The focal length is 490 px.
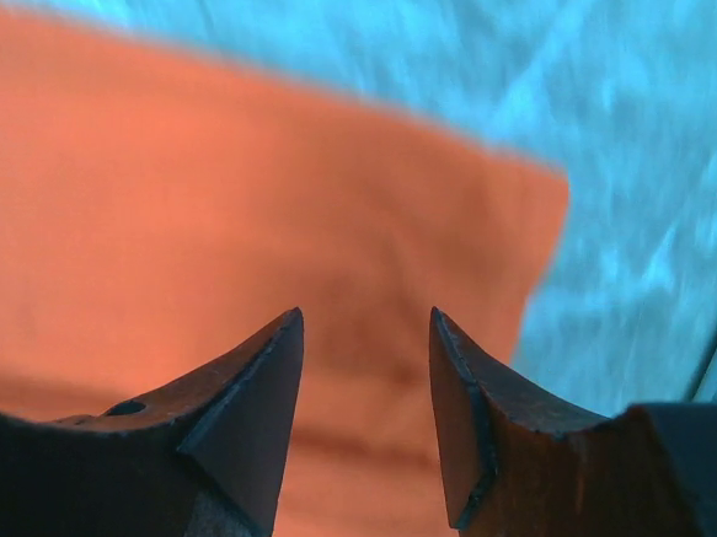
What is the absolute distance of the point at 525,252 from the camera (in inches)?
7.98

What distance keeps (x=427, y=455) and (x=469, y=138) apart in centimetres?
13.7

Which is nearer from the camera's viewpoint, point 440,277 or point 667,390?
point 440,277

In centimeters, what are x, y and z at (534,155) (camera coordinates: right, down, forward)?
(7.3, -4.7, 19.5)

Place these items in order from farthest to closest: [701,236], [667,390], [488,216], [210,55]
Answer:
[667,390], [701,236], [488,216], [210,55]

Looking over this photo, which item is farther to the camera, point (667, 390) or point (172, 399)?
point (667, 390)

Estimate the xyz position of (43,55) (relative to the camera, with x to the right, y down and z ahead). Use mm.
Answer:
(-88, -59, 137)

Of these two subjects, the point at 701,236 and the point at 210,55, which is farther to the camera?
the point at 701,236

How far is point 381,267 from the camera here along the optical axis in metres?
0.184

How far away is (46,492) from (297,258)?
13.2 cm

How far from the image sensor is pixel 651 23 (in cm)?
19.7

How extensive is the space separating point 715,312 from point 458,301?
0.169 meters

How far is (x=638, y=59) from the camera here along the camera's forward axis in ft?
0.654

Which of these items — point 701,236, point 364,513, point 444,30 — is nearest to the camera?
point 444,30

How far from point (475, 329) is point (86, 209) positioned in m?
0.150

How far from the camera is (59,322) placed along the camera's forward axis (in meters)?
0.155

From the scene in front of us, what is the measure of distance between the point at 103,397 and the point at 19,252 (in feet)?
0.176

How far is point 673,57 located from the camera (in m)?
0.205

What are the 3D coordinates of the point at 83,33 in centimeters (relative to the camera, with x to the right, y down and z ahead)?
(-7.8, -6.6, 13.8)

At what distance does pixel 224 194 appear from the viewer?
161 millimetres

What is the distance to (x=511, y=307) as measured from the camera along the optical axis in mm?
207

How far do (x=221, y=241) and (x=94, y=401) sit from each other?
6.8cm

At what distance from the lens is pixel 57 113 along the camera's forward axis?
0.463ft
